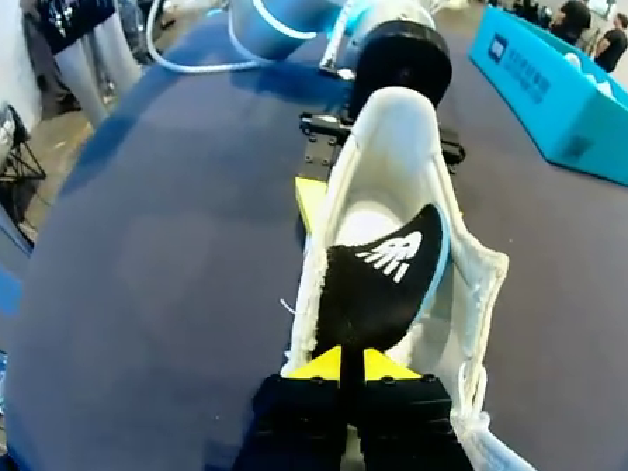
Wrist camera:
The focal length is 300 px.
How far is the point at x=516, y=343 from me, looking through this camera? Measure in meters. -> Depth: 0.184 meters.
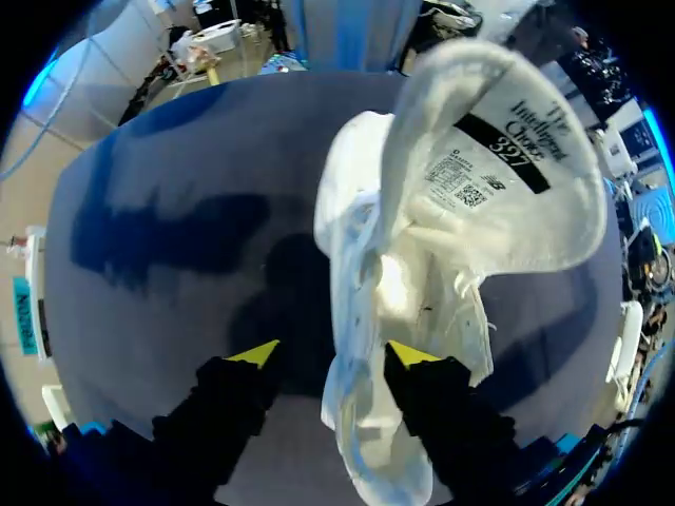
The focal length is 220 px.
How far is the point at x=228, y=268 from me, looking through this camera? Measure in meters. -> Depth: 0.189 meters.
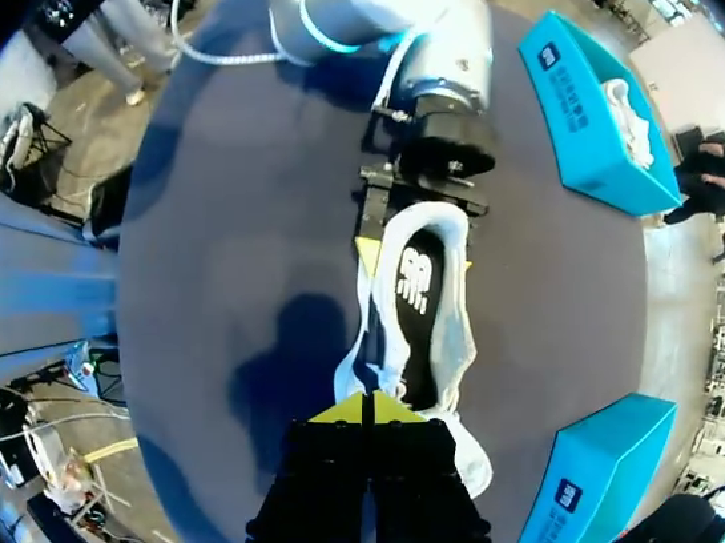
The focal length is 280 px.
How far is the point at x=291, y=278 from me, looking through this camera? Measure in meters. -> Depth: 0.291 meters.
